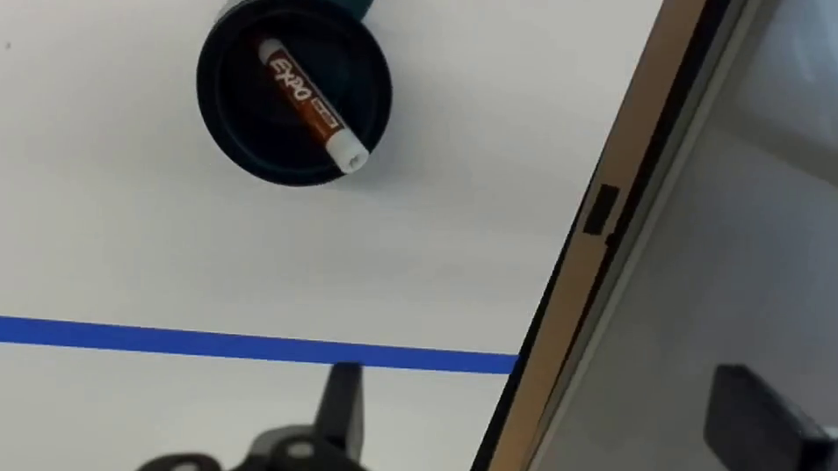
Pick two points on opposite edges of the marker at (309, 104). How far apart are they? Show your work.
Physical span ≈ 9.3 cm
Edges: (259, 42), (359, 166)
Span in the image = √((359 - 259)² + (166 - 42)²) = 159 px
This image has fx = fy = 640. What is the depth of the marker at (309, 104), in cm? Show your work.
Distance = focal length · physical span / span in the image = 640 · 9.3 / 159 = 37.4 cm
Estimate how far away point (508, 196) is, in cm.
50.9
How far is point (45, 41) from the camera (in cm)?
37.9
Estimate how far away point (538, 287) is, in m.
0.569
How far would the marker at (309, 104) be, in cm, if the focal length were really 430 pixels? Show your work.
Distance = focal length · physical span / span in the image = 430 · 9.3 / 159 = 25.2 cm
